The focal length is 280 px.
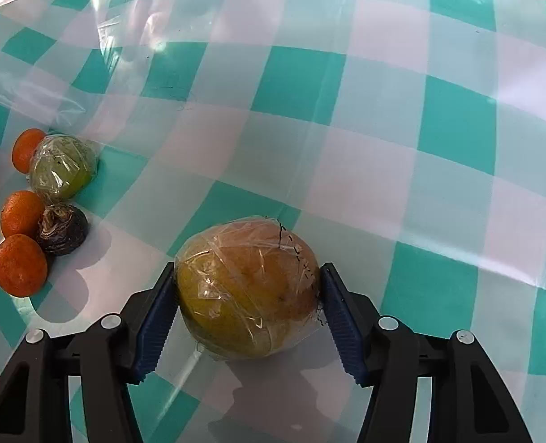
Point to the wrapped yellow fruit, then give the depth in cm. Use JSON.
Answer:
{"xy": [248, 297], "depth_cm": 9.5}

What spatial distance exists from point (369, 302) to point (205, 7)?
0.255 metres

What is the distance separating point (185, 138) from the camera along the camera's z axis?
188mm

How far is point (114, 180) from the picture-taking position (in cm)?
17.8

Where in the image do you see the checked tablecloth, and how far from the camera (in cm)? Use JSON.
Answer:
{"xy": [404, 104], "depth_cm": 15.1}

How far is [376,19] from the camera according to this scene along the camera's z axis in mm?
150

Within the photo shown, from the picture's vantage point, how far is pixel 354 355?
0.077m

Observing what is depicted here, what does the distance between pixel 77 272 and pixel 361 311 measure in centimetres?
15.5

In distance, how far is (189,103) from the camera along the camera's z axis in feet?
0.643

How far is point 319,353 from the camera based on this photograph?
11.4 centimetres

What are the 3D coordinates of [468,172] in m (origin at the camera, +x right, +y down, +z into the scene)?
(0.121, -0.027, 0.137)

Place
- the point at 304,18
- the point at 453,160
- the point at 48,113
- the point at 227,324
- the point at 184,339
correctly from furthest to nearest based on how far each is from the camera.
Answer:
the point at 48,113
the point at 304,18
the point at 453,160
the point at 184,339
the point at 227,324

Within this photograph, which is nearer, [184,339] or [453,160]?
[184,339]

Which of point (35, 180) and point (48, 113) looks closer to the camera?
point (35, 180)

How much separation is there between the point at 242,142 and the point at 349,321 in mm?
134

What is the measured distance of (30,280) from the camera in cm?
11.1

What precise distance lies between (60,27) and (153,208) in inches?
11.94

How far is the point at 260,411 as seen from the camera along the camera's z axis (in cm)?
9.9

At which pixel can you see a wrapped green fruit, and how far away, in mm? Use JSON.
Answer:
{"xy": [62, 171], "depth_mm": 155}

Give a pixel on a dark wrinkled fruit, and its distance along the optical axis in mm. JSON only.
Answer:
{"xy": [63, 228], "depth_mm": 131}

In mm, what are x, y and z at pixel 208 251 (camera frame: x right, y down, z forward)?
(-24, 12, 103)
